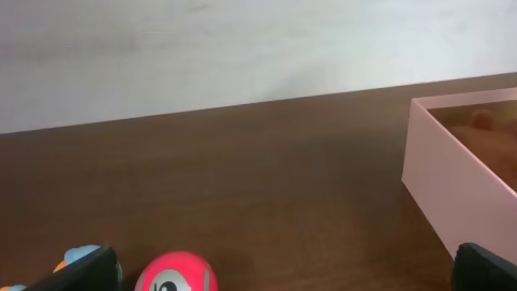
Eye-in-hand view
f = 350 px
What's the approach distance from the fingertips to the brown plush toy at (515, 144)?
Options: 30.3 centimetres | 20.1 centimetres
20.1 centimetres
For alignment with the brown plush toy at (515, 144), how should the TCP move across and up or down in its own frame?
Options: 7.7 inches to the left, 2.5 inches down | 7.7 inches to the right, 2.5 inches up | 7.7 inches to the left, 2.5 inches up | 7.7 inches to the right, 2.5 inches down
7.7 inches to the right, 2.5 inches down
